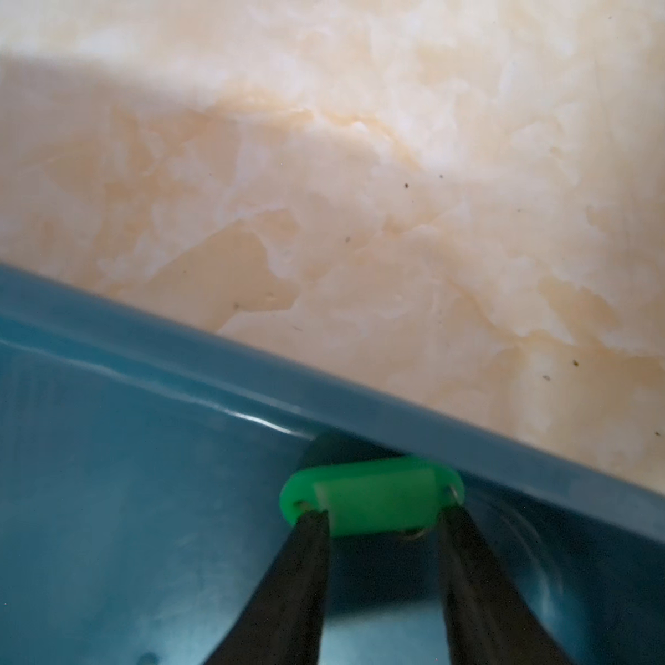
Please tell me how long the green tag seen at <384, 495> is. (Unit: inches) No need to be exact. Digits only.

2

